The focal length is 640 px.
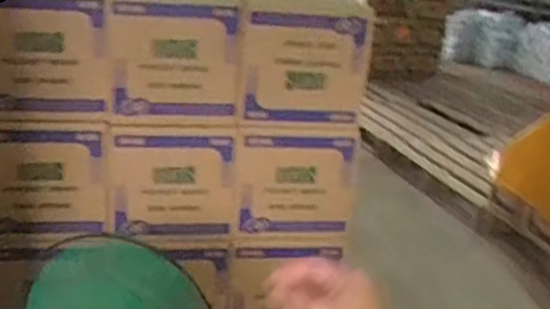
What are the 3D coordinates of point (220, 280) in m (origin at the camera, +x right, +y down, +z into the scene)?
(-0.133, 0.309, 1.558)

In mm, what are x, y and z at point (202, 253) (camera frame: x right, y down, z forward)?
(-176, 241, 1543)

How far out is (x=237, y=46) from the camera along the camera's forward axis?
1398 millimetres

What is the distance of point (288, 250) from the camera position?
1.575 m

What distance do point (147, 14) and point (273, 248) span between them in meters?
0.627

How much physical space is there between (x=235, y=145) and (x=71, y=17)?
447 mm

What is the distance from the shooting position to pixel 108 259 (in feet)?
4.027

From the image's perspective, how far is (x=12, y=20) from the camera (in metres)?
1.291

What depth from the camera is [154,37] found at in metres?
1.380

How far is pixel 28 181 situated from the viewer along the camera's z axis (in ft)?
4.671

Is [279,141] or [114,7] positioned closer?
[114,7]

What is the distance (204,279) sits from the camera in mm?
1560

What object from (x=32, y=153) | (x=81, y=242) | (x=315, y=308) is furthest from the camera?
(x=32, y=153)

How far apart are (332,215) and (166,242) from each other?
16.16 inches

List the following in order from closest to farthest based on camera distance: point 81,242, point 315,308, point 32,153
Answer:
point 315,308 → point 81,242 → point 32,153

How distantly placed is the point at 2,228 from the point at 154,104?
45.2 cm

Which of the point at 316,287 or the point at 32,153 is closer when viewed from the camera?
the point at 316,287

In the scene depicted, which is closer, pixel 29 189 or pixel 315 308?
pixel 315 308

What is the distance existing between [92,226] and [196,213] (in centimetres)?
24.2

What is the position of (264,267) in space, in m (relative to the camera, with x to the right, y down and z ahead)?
(-0.026, 0.275, 1.555)

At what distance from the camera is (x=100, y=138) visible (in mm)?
1421

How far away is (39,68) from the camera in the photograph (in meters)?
1.339

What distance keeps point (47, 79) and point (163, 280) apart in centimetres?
50.9
